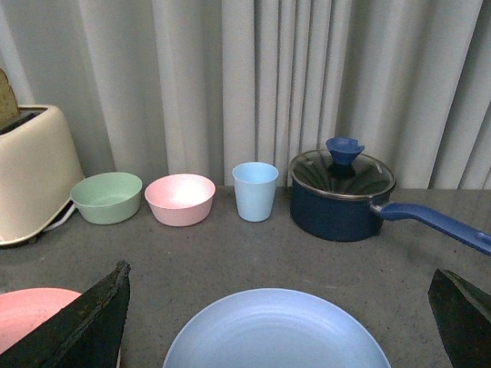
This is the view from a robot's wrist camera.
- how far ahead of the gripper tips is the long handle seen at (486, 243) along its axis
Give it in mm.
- Around 258mm
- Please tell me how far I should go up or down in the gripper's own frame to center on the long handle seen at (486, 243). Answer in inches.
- Down: 7.3in
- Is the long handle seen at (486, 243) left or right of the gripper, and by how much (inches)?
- Right: 10.5in
